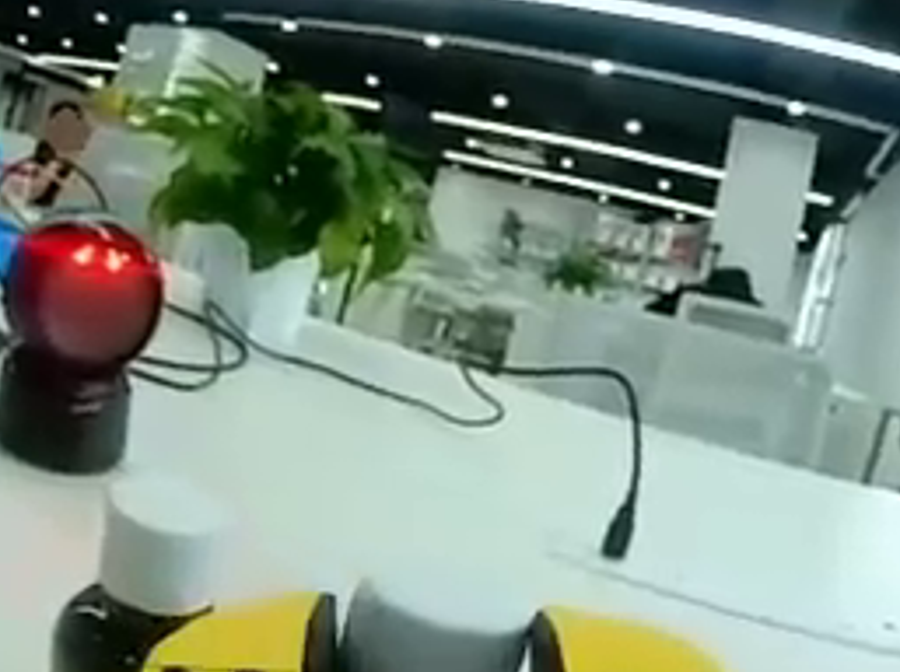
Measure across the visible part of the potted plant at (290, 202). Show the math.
True size ≈ 29.7 cm
Opposite edges: (198, 77), (350, 283)
Size in the image = √((350 - 198)² + (283 - 77)²) = 256 px
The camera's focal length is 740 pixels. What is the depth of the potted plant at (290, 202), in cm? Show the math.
Depth = focal length × true size / size in the image = 740 × 29.7 / 256 = 85.9 cm
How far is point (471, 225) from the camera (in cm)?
516.9
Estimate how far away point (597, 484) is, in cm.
61.8
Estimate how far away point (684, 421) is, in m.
1.084
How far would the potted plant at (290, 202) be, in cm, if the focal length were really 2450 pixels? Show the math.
Depth = focal length × true size / size in the image = 2450 × 29.7 / 256 = 284.2 cm
